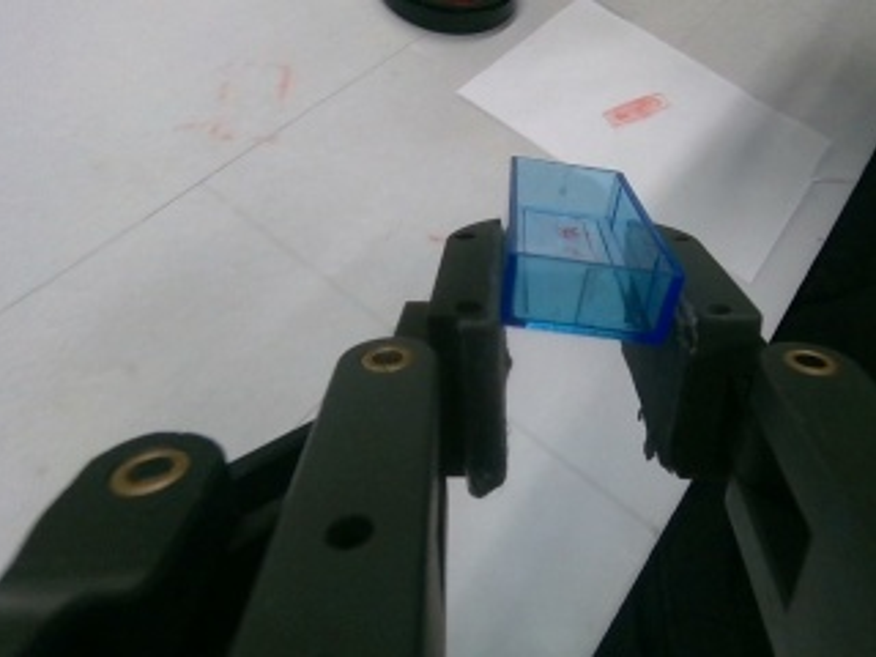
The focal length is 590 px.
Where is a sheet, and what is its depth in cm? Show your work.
Position in the image: (658, 140)
Opposite edges: (527, 41), (793, 215)
Span in pixels = sqrt((793 - 527)**2 + (215 - 41)**2) = 318 px
Real span ~ 14.6 cm
Depth = focal length * real span / span in pixels = 590 * 14.6 / 318 = 27.1 cm
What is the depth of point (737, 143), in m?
0.272
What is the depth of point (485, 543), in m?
0.171
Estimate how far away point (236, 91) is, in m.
0.235
